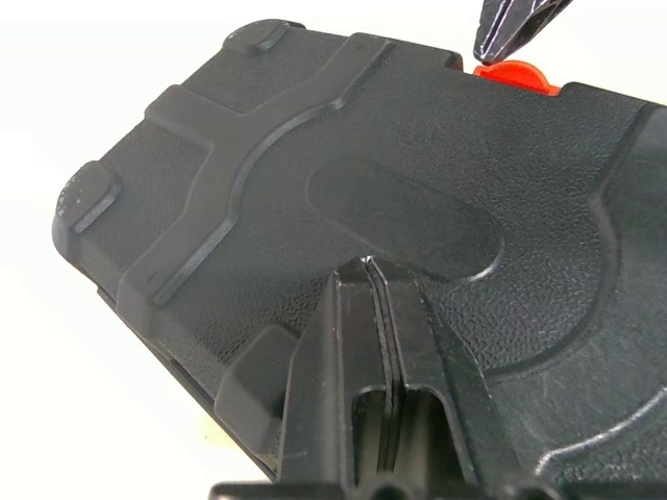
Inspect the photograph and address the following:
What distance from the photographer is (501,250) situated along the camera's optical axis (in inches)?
4.51

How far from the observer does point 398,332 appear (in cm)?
6.5

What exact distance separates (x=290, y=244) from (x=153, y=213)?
0.205 feet

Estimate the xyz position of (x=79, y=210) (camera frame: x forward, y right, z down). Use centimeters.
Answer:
(16.5, -10.3, -1.6)

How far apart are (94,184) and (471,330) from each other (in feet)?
0.516

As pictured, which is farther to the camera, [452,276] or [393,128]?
[393,128]

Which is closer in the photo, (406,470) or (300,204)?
(406,470)

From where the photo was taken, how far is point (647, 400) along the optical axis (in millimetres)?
88

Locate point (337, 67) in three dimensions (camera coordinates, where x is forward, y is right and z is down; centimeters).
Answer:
(16.9, 0.1, -7.6)

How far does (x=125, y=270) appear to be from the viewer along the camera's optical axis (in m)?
0.150

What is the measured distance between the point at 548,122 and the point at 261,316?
0.366 feet

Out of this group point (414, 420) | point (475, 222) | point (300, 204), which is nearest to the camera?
point (414, 420)

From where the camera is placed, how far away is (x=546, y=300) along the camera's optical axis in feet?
0.346

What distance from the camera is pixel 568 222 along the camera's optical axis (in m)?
0.116

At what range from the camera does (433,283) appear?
0.374ft

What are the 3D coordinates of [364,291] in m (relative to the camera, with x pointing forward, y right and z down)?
(0.074, 0.005, 0.007)

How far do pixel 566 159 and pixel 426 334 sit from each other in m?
0.092

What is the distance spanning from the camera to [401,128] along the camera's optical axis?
0.146 meters

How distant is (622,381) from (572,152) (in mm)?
70

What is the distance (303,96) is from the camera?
165 mm

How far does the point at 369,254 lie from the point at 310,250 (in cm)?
2.0

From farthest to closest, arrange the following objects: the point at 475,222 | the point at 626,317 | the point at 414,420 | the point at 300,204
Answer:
the point at 300,204, the point at 475,222, the point at 626,317, the point at 414,420
